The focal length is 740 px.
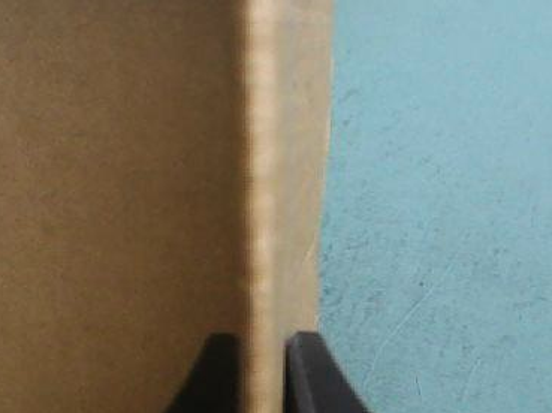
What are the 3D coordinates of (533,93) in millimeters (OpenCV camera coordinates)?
(159, -70, 463)

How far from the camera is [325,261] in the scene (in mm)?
414

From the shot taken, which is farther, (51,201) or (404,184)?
(404,184)

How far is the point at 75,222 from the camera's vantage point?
17.0 centimetres

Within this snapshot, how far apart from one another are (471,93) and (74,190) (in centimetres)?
34.2

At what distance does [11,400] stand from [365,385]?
243 mm

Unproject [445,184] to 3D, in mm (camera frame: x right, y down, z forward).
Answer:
(99, -13, 436)

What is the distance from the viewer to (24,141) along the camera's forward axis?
0.167m

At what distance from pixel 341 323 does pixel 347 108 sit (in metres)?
0.132

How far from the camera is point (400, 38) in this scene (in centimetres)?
46.9

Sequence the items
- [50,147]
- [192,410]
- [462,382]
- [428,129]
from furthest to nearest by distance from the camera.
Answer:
[428,129] > [462,382] > [50,147] > [192,410]

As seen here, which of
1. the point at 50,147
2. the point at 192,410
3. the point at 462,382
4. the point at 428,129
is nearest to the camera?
the point at 192,410

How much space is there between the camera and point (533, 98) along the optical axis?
18.17 inches

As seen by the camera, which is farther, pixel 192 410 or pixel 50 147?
pixel 50 147

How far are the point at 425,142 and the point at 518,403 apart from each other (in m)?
0.154

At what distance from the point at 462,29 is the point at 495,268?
15.8 centimetres

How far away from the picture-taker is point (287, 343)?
11.0 centimetres

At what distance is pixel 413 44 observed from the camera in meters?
0.468

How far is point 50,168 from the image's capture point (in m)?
0.168

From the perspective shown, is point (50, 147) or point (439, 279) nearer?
point (50, 147)

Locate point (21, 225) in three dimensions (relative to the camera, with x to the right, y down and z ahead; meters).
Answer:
(-0.059, 0.004, 0.171)

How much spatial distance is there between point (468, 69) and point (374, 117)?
0.070 meters

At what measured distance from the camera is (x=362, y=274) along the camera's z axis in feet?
1.355
